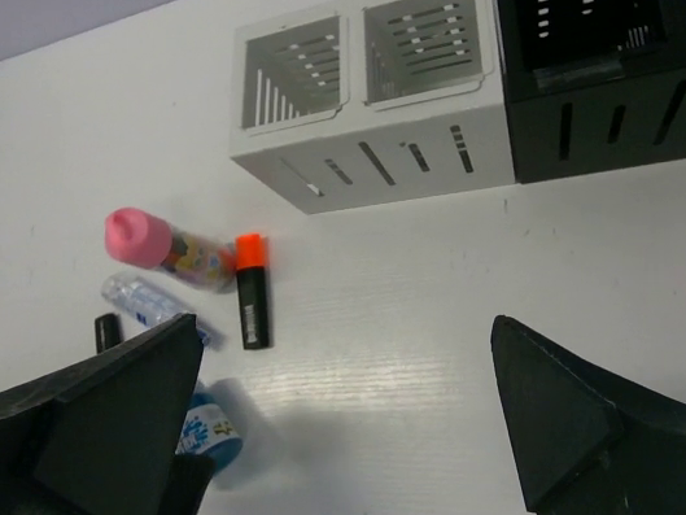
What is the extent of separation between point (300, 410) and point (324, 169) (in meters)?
0.201

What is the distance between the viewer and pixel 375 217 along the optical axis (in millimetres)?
449

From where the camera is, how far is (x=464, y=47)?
38.2 cm

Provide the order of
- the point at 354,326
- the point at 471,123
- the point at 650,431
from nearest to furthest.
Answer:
the point at 650,431 < the point at 471,123 < the point at 354,326

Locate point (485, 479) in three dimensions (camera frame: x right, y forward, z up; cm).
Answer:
(10.4, 36.2, -16.1)

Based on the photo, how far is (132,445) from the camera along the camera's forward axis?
108 millimetres

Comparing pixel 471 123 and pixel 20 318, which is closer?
pixel 471 123

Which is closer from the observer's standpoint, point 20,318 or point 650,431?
point 650,431

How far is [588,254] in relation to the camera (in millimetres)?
375

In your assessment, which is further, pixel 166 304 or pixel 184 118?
pixel 184 118

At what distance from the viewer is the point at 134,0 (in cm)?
62.1

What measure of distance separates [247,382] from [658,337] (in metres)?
0.329

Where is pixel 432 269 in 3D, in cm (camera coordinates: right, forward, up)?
(7.4, 41.7, -1.0)

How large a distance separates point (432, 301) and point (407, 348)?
0.043 metres

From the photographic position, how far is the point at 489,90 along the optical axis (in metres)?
0.298

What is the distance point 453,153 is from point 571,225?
0.114 meters

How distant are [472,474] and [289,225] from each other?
26.3 centimetres

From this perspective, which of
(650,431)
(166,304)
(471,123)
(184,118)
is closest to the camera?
(650,431)

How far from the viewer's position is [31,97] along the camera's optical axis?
0.671 metres

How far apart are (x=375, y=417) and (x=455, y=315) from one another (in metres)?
0.103

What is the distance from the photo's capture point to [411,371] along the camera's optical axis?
0.402 meters

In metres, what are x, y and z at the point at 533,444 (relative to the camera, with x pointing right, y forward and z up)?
(0.042, 0.110, -0.041)

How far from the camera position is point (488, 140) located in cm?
34.0
